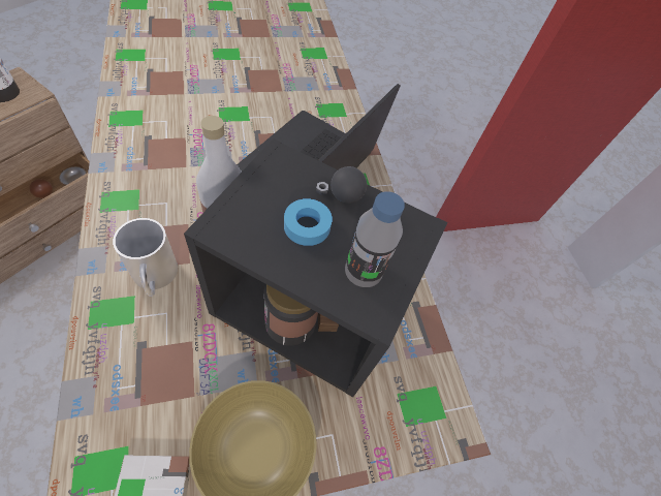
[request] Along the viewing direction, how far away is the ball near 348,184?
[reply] Maybe 540 mm.
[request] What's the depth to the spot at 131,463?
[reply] Estimated at 569 mm.
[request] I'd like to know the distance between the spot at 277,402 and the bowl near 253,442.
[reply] Best guess: 67 mm.
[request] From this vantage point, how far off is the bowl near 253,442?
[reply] Somewhere near 625 mm.
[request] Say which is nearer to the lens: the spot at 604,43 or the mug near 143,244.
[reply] I'd say the mug near 143,244.
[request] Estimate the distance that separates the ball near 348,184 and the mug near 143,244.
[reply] approx 425 mm
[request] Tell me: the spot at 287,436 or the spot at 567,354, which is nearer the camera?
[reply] I'd say the spot at 287,436.
